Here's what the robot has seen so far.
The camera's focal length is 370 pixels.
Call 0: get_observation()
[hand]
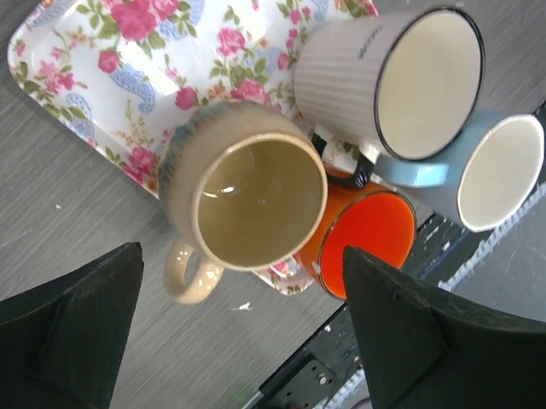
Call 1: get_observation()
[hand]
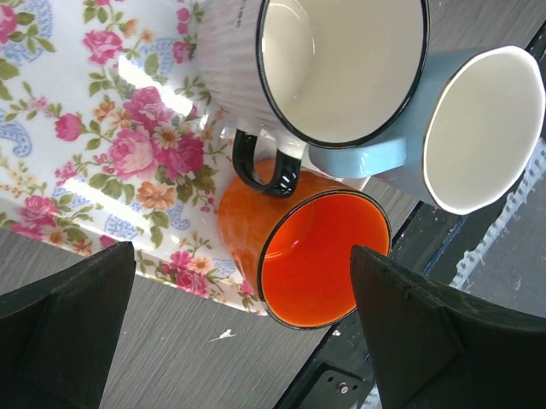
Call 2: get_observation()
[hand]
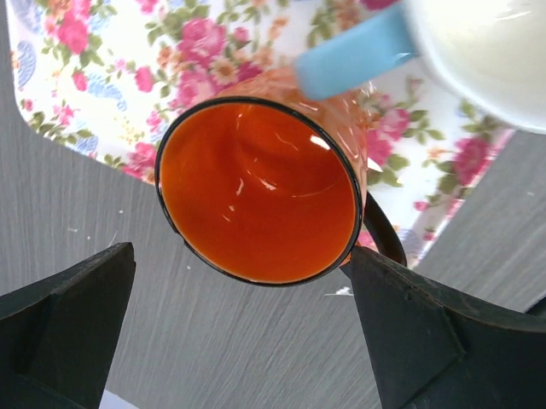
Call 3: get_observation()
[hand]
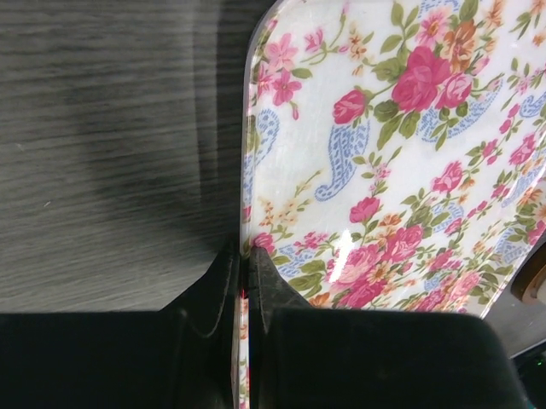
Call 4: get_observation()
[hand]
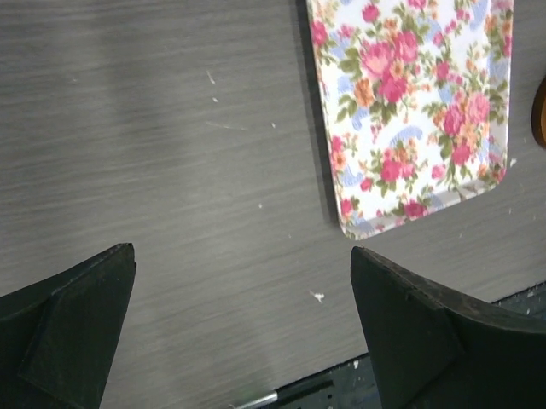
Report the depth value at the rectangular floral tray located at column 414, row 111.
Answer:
37.0 cm.
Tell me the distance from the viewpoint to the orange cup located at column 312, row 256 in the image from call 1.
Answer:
26.9 cm.
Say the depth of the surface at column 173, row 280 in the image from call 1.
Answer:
25.2 cm.
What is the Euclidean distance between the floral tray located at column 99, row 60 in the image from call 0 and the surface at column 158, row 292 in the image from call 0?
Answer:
18.5 cm.
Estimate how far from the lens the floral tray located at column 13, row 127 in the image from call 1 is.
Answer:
19.1 cm.
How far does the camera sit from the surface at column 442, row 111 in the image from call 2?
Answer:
19.7 cm.
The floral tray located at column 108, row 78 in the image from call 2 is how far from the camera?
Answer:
24.0 cm.
